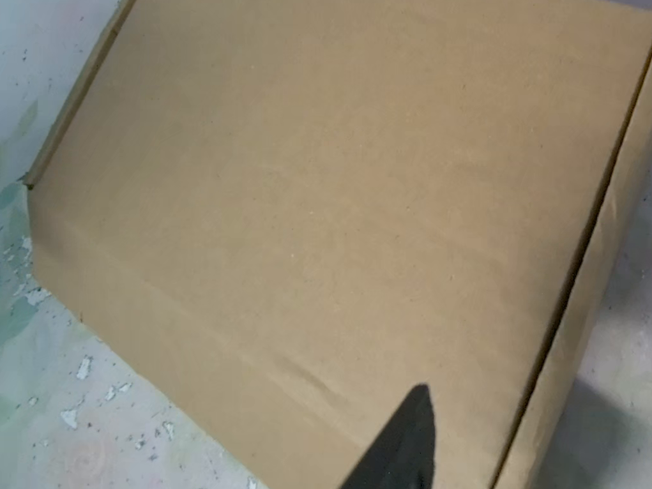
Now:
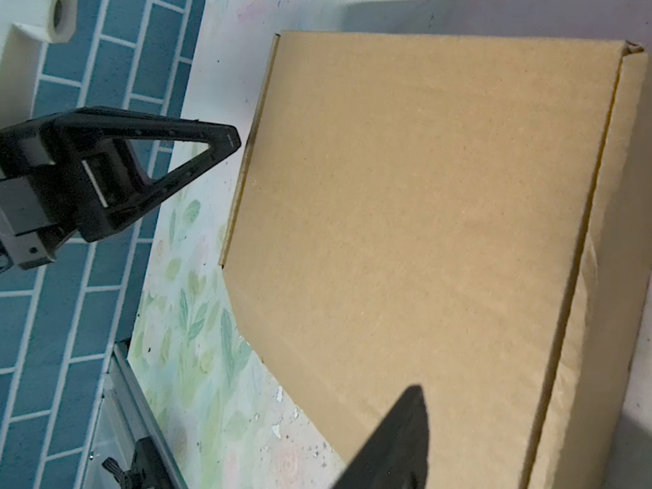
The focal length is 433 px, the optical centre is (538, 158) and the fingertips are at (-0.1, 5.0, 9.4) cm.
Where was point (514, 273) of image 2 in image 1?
[518, 220]
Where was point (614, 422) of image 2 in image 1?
[571, 386]
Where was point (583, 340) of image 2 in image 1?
[592, 293]
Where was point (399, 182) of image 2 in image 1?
[367, 110]
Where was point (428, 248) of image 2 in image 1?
[404, 187]
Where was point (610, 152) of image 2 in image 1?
[640, 113]
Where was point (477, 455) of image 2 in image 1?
[455, 412]
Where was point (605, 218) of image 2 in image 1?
[628, 174]
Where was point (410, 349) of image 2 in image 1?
[366, 298]
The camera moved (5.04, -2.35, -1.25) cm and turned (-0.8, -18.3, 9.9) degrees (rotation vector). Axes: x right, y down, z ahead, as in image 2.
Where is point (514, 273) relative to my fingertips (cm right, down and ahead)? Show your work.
Match in image 1: (518, 220)
Lens distortion: small
Without the rotation = (518, 220) rotated by (0.8, 18.3, -9.9) degrees = (670, 207)
Shift in x = 670 − 514 = 156 px
Pixels from centre = 670 − 538 = 132 px
Depth = (focal length × move right − pixels from centre × move ahead) ÷ shift = (433 × 5.04 − 132 × (-1.25)) ÷ 156 = (2182.32 − (-165)) ÷ 156 = 2347.32 ÷ 156 = 15.0 cm
Right of the camera ≈ -0.8 cm
Down from the camera ≈ 3.7 cm
From the fingertips = (right, down, depth) − fingertips = (-0.8, 3.7, 15.0) − (-0.1, 5.0, 9.4) = (-0.7, -1.3, 5.6) cm
If I closed now, would that point be between the fingertips? no
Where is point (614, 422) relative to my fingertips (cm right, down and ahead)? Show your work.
Match in image 1: (571, 386)
Lens distortion: small
Without the rotation = (571, 386) rotated by (0.8, 18.3, -9.9) degrees = (761, 377)
Shift in x = 761 − 614 = 147 px
Pixels from centre = 761 − 538 = 223 px
Depth = (focal length × move right − pixels from centre × move ahead) ÷ shift = (433 × 5.04 − 223 × (-1.25)) ÷ 147 = (2182.32 − (-278.75)) ÷ 147 = 2461.07 ÷ 147 = 16.7 cm
Right of the camera ≈ 2.9 cm
Down from the camera ≈ 9.5 cm
From the fingertips = (right, down, depth) − fingertips = (2.9, 9.5, 16.7) − (-0.1, 5.0, 9.4) = (3.0, 4.5, 7.3) cm
If I closed now, would that point be between the fingertips? no
